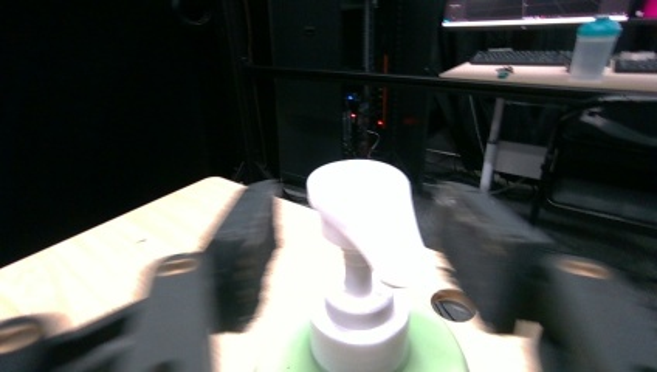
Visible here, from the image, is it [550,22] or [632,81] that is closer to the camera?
[632,81]

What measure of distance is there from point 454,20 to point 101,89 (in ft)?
4.50

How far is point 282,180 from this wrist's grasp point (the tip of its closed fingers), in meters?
1.71

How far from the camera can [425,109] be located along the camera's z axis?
5.023 ft

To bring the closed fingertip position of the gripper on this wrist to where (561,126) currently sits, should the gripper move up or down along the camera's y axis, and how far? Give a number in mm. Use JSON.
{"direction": "up", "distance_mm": 172}

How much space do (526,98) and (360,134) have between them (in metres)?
1.23

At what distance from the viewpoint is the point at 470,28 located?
136.2 centimetres

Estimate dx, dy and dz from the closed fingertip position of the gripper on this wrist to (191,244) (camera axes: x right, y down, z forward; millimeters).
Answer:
(-217, 79, 402)

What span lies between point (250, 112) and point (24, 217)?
899 millimetres

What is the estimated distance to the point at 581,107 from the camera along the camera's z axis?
0.79 m

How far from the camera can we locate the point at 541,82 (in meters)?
0.95

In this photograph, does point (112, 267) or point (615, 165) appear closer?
point (112, 267)

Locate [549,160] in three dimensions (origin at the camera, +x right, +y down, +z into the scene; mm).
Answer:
(679, -81, 1019)

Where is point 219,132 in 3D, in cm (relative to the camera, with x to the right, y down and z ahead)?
(-53.4, -27.0, 166.5)

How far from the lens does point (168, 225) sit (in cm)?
56.6

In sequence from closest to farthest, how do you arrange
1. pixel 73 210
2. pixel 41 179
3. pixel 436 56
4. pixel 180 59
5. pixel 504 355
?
pixel 504 355 < pixel 41 179 < pixel 73 210 < pixel 180 59 < pixel 436 56

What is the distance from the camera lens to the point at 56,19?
1002 millimetres

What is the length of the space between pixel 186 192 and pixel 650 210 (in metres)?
1.17

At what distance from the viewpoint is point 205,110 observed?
1562 mm

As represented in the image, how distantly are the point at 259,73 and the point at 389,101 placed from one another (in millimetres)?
941

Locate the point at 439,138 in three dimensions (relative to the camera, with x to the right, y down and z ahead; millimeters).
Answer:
(717, -309, 2144)

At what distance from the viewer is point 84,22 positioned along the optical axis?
1.06 meters

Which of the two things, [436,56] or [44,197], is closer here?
[44,197]

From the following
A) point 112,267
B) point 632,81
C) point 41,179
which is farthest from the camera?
point 41,179

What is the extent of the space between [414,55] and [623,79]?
0.91 m

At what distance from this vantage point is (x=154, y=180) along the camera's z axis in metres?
1.42

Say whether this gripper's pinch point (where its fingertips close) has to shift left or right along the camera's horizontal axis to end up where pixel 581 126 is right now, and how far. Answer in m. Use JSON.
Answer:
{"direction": "right", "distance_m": 0.738}
